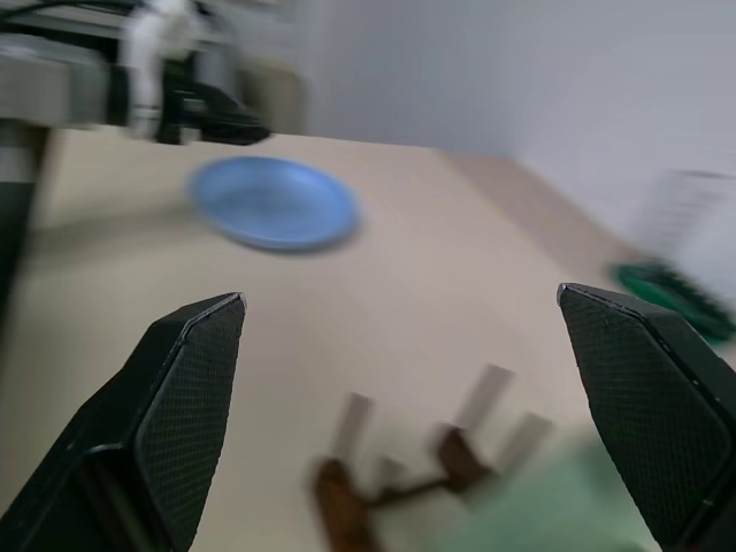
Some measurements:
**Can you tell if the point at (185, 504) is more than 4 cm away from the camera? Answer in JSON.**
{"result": true}

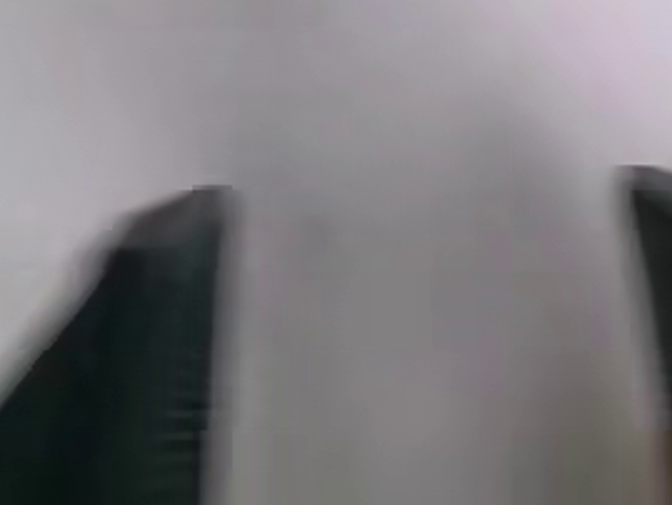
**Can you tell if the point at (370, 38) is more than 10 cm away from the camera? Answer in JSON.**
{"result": true}

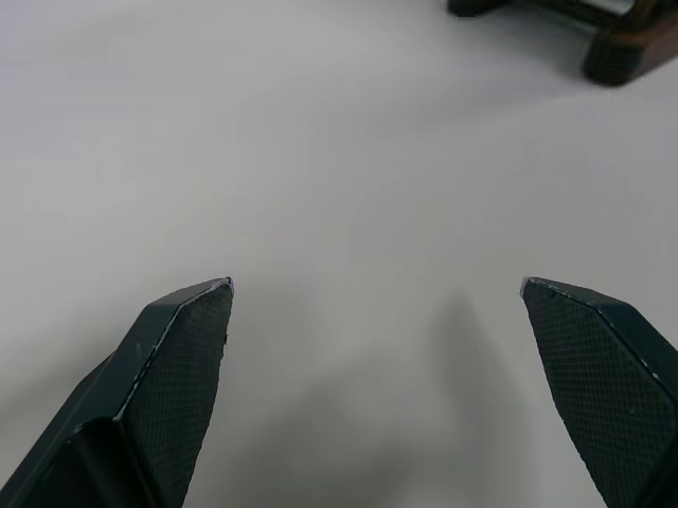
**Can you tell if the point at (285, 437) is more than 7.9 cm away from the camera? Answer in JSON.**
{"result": true}

